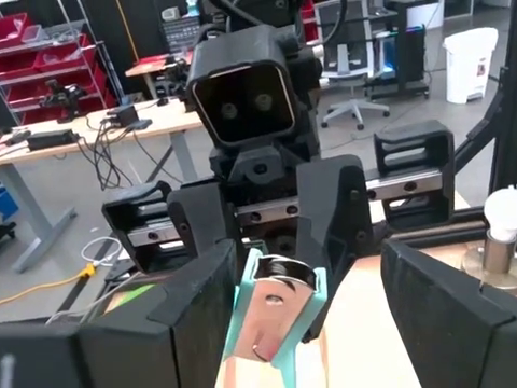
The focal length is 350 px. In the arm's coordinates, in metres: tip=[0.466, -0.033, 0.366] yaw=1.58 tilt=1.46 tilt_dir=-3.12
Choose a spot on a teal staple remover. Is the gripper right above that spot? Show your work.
Teal staple remover: pixel (280, 296)
Going straight down, the gripper lands at: (321, 315)
Offset right in the picture ≈ -0.010 m
Offset up in the picture ≈ -0.019 m (measured parallel to the ground, though from here the point appears above the landing spot)
Picture right, in the arm's axes = (cos(yaw), sin(yaw)) = (cos(1.58), sin(1.58)) = (-0.009, 1.000)
Picture up, in the arm's axes = (-sin(yaw), cos(yaw)) = (-1.000, -0.009)
Move = offset right × picture right + offset up × picture up = -0.010 × (-0.009, 1.000) + (-0.019) × (-1.000, -0.009) = (0.019, -0.010) m
Goal = tip + move = (0.466, -0.033) + (0.019, -0.010) = (0.485, -0.043) m
Distance to move = √(0.019² + (-0.010)²) = 0.021 m
Lined up (within 0.02 m)? 0.021 ≥ 0.02, so no
